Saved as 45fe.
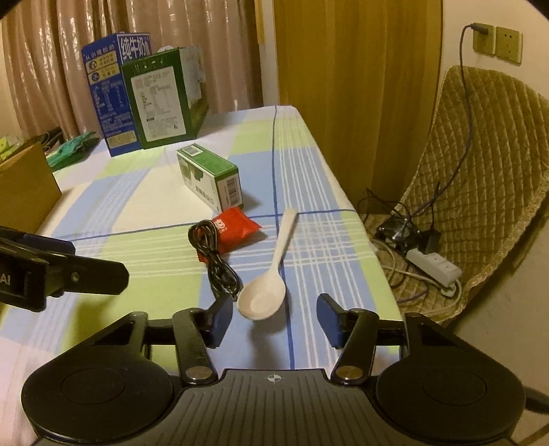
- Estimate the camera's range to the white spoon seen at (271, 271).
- 23.0 cm
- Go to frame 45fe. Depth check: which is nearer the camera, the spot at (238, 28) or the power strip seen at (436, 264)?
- the power strip seen at (436, 264)
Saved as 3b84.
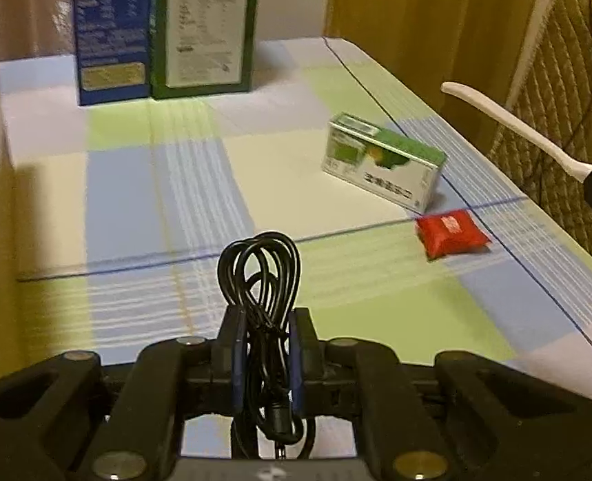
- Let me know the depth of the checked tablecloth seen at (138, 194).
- 46.2 cm
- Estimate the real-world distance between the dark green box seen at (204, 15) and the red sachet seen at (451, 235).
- 36.9 cm
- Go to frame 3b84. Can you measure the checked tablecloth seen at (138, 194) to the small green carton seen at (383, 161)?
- 23.4 cm
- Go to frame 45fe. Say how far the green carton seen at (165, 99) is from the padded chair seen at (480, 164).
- 70.2 cm
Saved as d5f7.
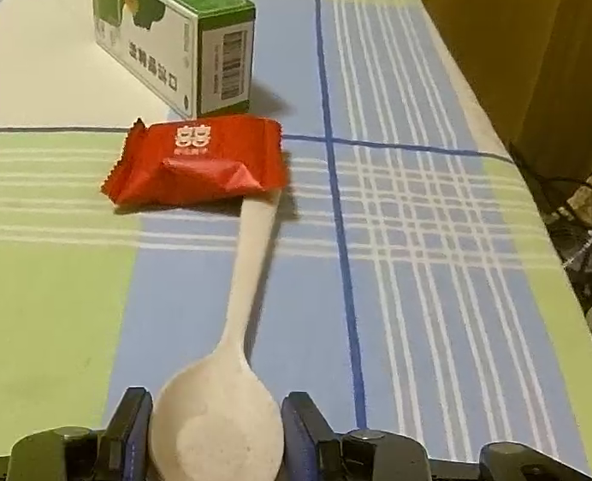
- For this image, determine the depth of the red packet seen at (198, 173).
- 24.4 cm
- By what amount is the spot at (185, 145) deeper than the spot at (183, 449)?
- 10.2 cm
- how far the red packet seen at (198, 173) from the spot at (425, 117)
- 13.5 cm
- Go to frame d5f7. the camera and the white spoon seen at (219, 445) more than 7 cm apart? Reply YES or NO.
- YES
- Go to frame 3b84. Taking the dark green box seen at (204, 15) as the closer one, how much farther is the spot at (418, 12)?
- 31.2 cm
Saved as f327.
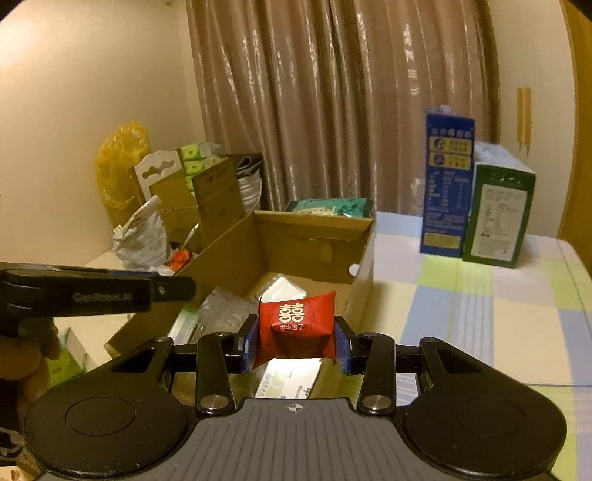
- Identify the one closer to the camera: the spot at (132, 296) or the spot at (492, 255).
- the spot at (132, 296)
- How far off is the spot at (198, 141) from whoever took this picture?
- 184.5 cm
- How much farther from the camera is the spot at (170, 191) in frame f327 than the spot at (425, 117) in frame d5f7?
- 79.9 cm
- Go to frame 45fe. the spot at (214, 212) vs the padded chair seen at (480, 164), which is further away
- the padded chair seen at (480, 164)
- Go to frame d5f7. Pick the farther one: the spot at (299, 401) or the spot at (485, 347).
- the spot at (485, 347)
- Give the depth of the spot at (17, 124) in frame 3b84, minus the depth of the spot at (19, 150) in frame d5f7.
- 25.5 cm
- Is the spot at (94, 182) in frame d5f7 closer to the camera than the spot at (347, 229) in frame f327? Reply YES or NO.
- YES
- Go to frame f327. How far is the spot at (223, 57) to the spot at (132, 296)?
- 187.8 cm
